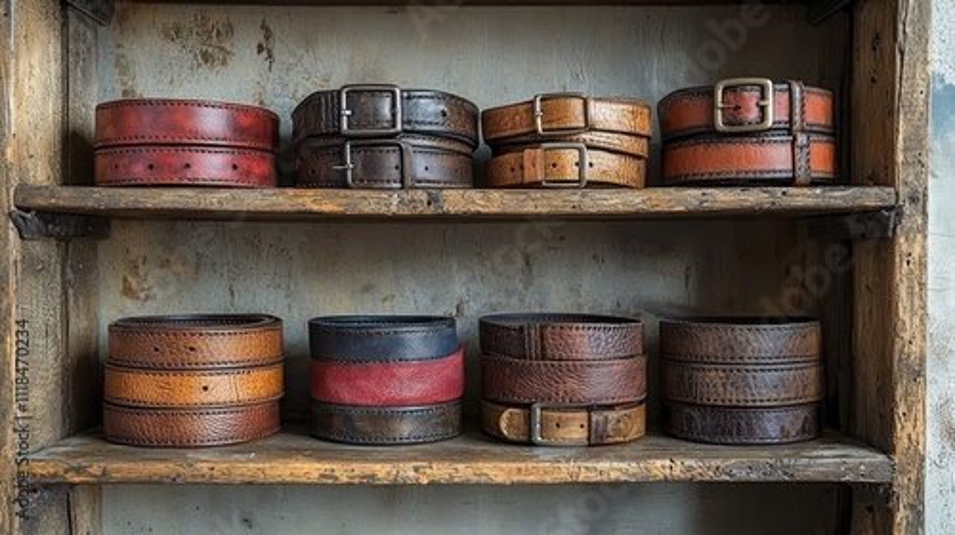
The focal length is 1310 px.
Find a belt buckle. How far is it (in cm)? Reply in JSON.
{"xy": [375, 144], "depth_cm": 87.0}
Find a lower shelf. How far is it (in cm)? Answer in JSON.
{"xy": [463, 463], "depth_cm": 85.6}
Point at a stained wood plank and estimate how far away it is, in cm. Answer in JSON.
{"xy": [444, 201], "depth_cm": 85.0}
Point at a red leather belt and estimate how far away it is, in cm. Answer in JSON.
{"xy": [184, 125], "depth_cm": 86.8}
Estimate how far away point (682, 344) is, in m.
0.90
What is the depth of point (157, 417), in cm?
88.0
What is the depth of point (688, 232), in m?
1.01
